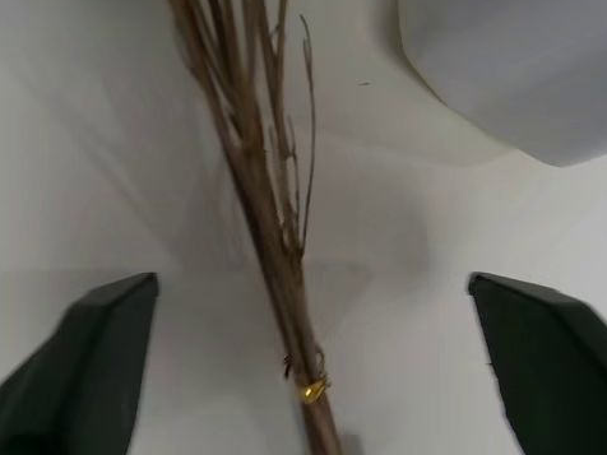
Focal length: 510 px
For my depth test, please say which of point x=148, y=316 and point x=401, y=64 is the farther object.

point x=401, y=64

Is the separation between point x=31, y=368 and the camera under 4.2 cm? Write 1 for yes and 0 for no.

0

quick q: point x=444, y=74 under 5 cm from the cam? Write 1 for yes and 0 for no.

0

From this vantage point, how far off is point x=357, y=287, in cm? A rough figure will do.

13

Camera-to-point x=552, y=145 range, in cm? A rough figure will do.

12

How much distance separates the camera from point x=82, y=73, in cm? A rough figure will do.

11

